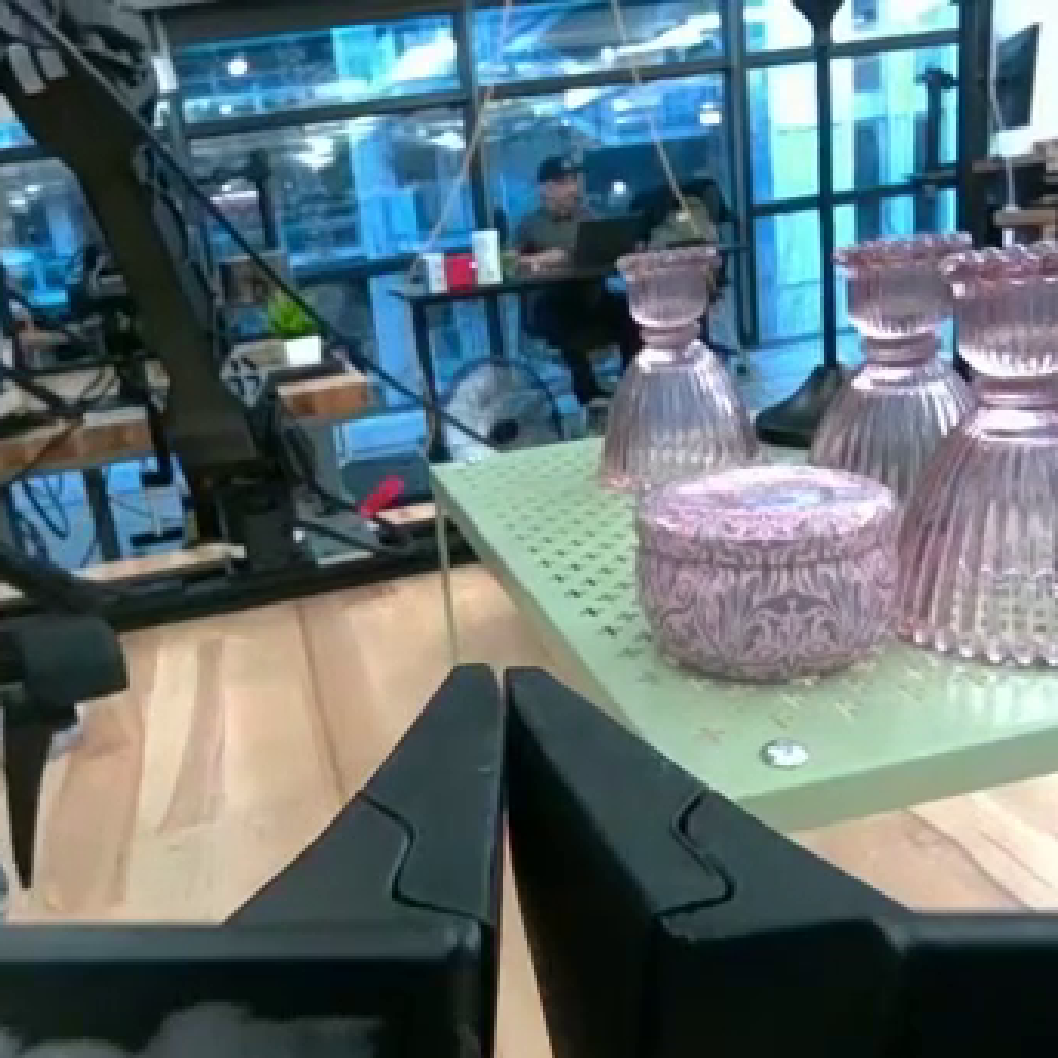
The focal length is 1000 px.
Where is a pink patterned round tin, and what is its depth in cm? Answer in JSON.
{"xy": [769, 538], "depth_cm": 22.6}
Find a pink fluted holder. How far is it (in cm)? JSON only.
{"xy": [1034, 556], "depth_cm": 23.0}
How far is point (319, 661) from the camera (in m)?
0.629
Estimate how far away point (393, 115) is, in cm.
436.7
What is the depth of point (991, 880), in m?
0.361
